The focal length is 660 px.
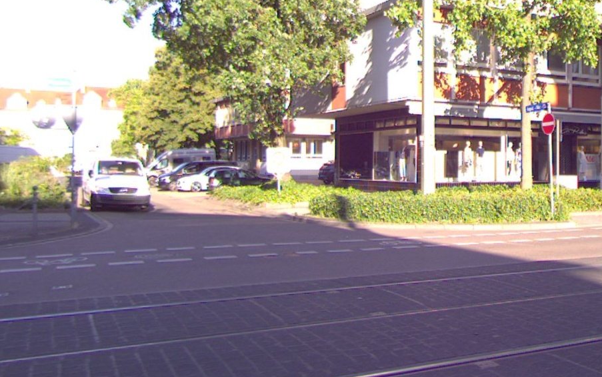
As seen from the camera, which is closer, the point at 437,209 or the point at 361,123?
the point at 437,209

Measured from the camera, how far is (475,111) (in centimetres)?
2767

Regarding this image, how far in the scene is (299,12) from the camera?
26661 mm

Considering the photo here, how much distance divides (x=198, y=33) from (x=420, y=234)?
15.8 metres

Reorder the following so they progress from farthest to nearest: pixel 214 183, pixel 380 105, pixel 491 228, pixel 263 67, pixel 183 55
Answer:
pixel 214 183, pixel 183 55, pixel 380 105, pixel 263 67, pixel 491 228

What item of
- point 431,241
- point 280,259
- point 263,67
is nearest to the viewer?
point 280,259

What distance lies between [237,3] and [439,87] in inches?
343

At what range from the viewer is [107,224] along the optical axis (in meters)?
21.8

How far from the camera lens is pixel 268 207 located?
2630cm

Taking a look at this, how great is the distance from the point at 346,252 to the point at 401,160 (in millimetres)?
18151

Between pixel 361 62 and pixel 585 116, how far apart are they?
1128cm

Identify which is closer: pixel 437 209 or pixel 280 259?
pixel 280 259

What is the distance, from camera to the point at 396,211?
18587 mm

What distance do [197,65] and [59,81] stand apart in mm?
15922

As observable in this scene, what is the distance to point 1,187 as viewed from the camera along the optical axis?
24.4 m

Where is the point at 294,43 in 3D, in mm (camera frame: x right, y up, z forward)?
(-236, 5628, 26895)

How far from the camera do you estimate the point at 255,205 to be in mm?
26889

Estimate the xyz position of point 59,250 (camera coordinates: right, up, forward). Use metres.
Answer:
(-5.07, -1.24, 15.55)

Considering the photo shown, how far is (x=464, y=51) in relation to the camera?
23.6m

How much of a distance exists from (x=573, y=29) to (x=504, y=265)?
1623 centimetres

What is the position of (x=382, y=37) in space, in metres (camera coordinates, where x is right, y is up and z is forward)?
(3.47, 6.22, 27.80)

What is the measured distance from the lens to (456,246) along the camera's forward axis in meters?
14.2
